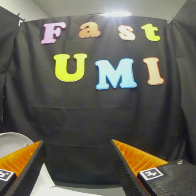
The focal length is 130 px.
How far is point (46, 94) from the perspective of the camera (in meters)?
1.14

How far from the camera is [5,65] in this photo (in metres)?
1.12

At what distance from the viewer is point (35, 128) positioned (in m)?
1.09

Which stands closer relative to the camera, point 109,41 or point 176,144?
point 176,144

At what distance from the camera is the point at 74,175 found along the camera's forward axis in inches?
41.59

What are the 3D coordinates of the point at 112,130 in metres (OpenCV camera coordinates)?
(0.126, 0.323, 1.105)

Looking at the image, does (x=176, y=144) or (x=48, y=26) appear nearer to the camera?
(x=176, y=144)

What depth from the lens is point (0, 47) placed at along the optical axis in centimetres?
103.6

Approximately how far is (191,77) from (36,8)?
118.28 inches

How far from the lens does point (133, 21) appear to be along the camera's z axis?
1.34m

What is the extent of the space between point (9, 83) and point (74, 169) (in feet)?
3.81

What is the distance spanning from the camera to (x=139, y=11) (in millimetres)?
2182

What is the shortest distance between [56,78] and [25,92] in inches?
13.23

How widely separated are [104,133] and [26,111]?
2.422 feet

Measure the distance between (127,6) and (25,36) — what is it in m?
2.21

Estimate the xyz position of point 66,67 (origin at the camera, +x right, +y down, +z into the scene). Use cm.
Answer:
(-29.6, -32.7, 120.3)

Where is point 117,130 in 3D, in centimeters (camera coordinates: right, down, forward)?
(16.9, 32.0, 110.6)

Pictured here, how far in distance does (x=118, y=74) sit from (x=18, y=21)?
1552 mm

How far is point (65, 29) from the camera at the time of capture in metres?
1.30

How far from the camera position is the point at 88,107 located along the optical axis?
1132mm
